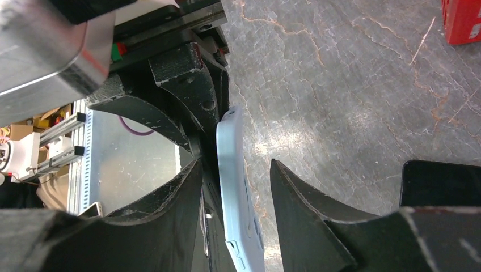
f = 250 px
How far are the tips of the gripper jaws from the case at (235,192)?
0.02 metres
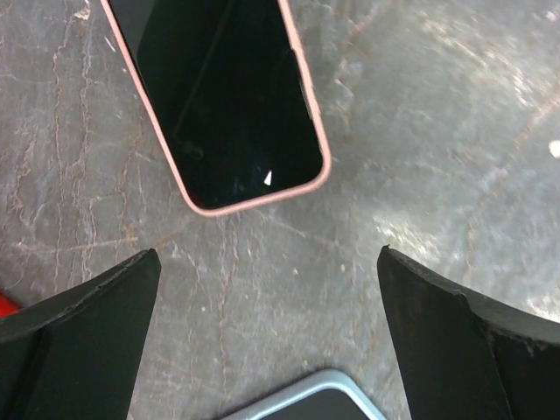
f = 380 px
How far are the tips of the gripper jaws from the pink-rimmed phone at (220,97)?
0.08 metres
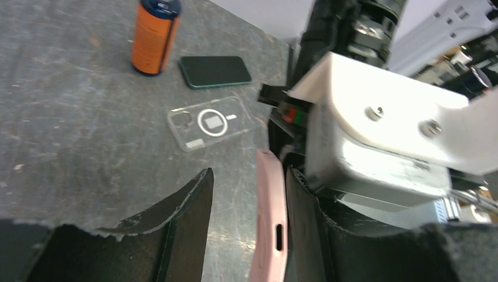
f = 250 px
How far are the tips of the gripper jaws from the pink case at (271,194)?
0.03 metres
